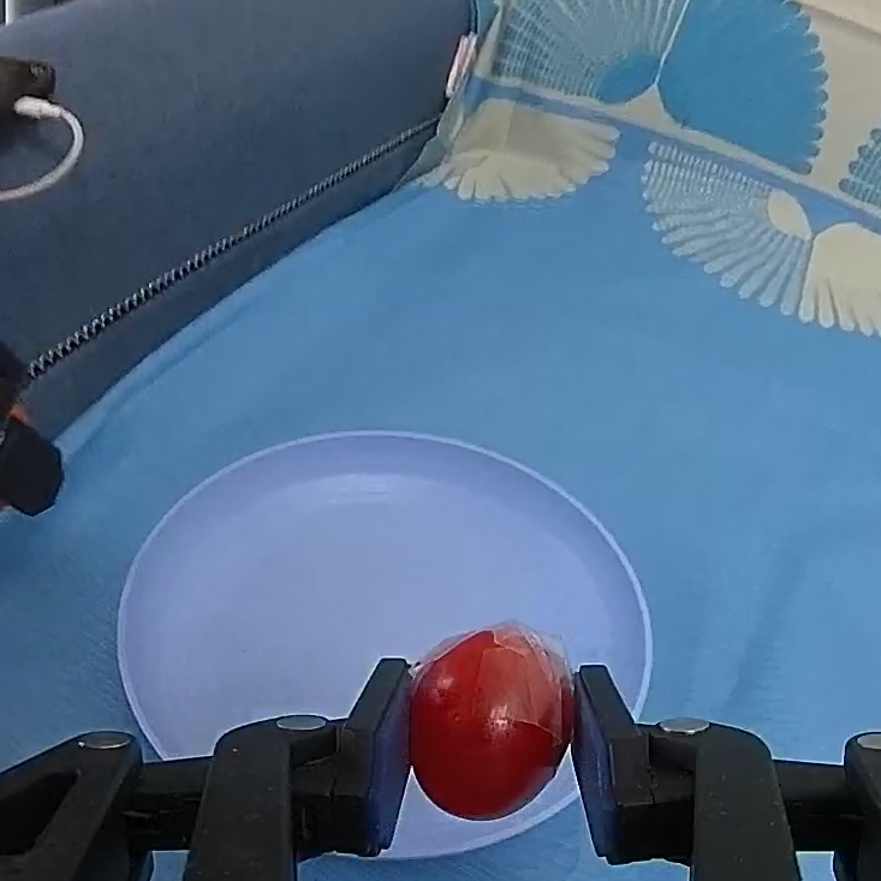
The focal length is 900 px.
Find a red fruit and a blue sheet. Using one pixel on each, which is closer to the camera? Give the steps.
Red fruit: at (492, 707), depth ≈ 12.4 cm
Blue sheet: at (805, 495), depth ≈ 43.4 cm
Depths: 12.4 < 43.4
Closer to the camera: red fruit
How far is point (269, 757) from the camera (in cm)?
8.9
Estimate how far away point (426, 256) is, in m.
0.565
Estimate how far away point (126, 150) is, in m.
0.396
